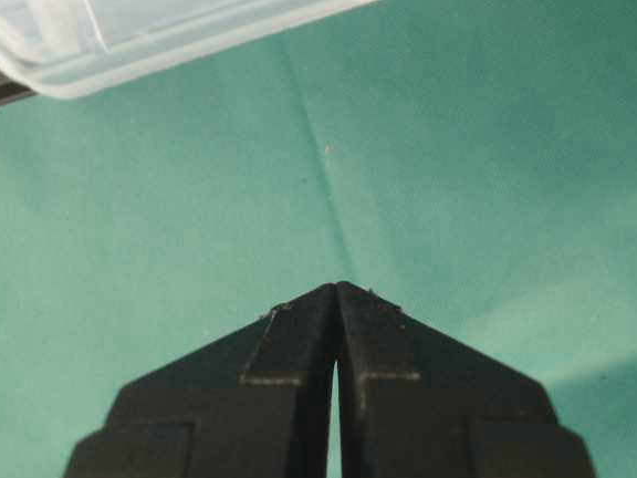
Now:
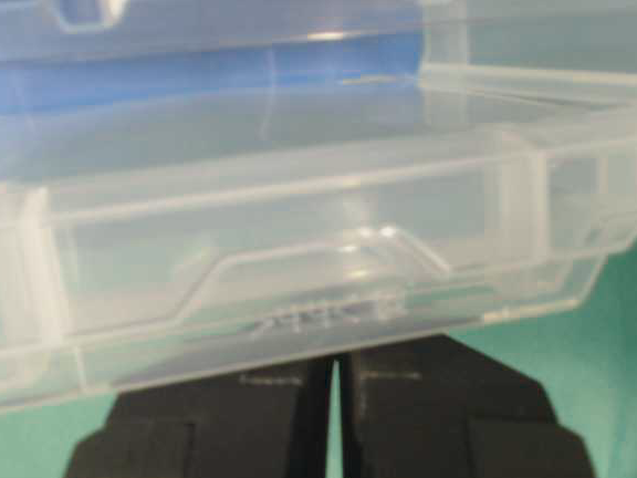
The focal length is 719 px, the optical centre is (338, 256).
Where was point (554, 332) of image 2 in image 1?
[623, 123]
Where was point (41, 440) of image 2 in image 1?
[130, 316]
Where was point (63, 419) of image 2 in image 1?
[147, 292]
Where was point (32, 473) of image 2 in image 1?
[129, 349]
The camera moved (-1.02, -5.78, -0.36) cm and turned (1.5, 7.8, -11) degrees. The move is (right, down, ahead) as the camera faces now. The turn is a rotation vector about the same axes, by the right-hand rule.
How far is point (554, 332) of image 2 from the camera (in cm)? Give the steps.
In image 1: (623, 123)
Lens distortion: small
Without the rotation = (623, 123) rotated by (-1.5, -7.8, 11) degrees = (532, 193)
Disparity in y = 193 - 332 = -139 px
Pixels from centre = 193 - 256 = -63 px
Depth = (focal length * move down - pixels from centre * move ahead) / disparity = (719 * (-5.78) - (-63) * (-0.36)) / (-139) = (-4155.82 - 22.68) / (-139) = -4178.5 / (-139) = 30.1 cm
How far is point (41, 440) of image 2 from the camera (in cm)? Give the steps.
In image 1: (130, 316)
Lens distortion: small
Without the rotation = (130, 316) rotated by (-1.5, -7.8, 11) degrees = (9, 286)
Disparity in y = 286 - 440 = -154 px
Pixels from centre = 286 - 256 = 30 px
Depth = (focal length * move down - pixels from centre * move ahead) / disparity = (719 * (-5.78) - 30 * (-0.36)) / (-154) = (-4155.82 - (-10.8)) / (-154) = -4145.02 / (-154) = 26.9 cm
